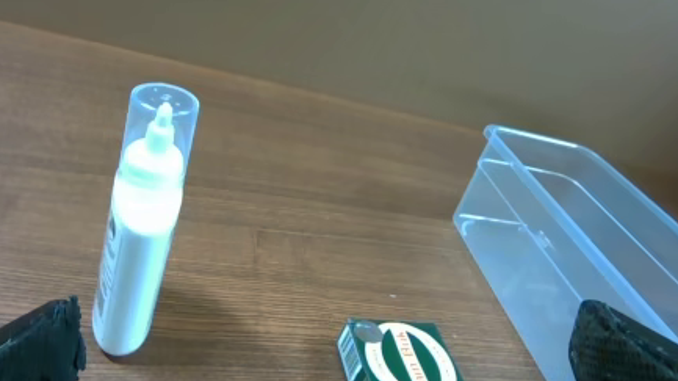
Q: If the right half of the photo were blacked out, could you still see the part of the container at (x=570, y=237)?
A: no
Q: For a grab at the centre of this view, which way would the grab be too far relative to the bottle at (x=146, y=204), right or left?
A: right
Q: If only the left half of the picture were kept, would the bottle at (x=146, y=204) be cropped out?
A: no
